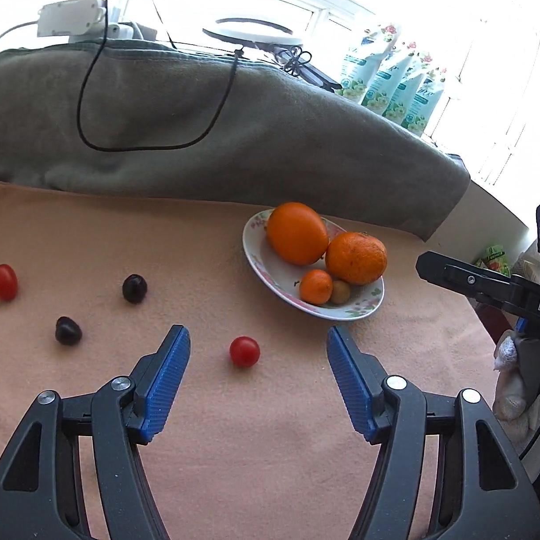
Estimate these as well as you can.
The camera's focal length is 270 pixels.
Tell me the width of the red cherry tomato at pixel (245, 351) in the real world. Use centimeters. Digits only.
2.4
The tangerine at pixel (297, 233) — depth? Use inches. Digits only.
11.3
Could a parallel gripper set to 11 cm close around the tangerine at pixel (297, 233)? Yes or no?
yes
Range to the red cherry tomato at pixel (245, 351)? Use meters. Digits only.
0.203
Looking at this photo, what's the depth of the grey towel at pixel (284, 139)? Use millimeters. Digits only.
293
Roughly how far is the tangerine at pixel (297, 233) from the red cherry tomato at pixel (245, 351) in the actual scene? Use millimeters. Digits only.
140
